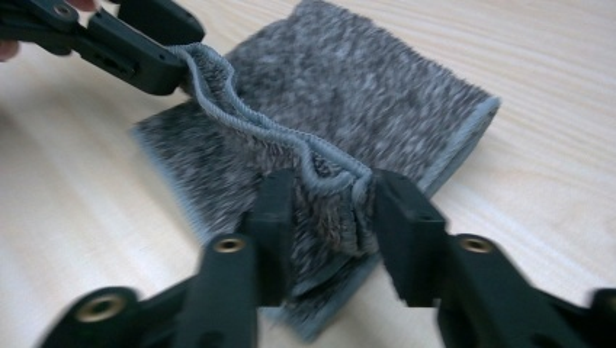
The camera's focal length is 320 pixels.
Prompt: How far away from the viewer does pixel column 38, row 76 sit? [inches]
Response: 9.1 in

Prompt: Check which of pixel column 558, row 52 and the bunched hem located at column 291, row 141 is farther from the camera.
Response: pixel column 558, row 52

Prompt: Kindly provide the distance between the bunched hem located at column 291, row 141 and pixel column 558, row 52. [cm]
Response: 20.9 cm

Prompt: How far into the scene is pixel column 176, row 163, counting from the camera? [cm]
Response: 16.4 cm

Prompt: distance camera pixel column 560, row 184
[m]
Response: 0.151 m

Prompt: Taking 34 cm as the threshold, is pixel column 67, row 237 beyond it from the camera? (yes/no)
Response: no

